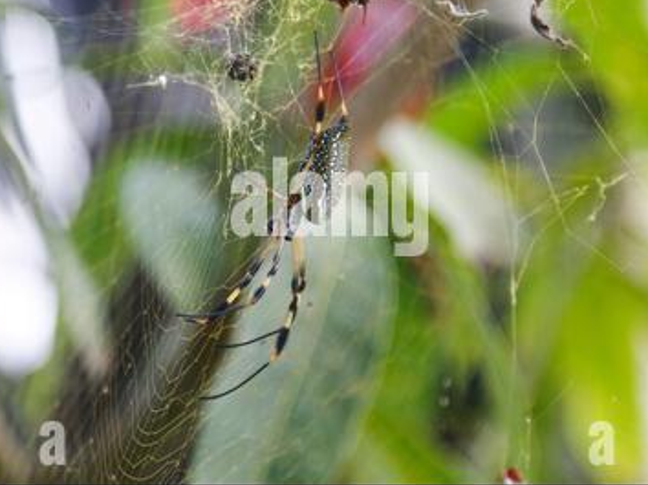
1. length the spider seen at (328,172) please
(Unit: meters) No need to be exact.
The maximum extent of the spider seen at (328,172) is roughly 0.09 meters.
